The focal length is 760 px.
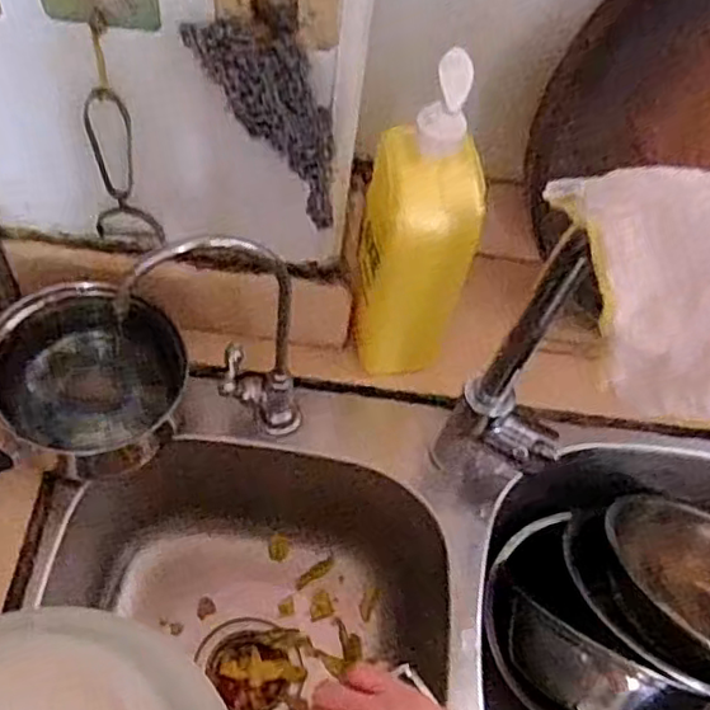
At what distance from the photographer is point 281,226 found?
0.65 meters

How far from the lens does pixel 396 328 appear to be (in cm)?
66.8

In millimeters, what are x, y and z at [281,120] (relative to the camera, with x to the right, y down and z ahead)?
(-49, -143, 501)

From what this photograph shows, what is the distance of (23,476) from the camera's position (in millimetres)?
619

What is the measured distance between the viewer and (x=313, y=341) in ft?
2.33

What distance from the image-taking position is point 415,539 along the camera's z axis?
71.4 centimetres

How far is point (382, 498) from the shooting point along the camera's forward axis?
70.1cm

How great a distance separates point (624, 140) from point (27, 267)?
0.51m

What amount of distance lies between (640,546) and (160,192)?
560 mm

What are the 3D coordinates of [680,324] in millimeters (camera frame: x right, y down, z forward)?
(166, -12, 411)

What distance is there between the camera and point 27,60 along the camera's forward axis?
0.53m

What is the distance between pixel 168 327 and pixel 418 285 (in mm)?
214

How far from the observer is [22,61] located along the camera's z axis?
1.740 ft

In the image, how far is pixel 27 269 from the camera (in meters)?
0.68

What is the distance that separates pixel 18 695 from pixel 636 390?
0.42 meters

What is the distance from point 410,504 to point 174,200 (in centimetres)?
33.1

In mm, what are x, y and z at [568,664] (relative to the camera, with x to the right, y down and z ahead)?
(184, 271, 640)
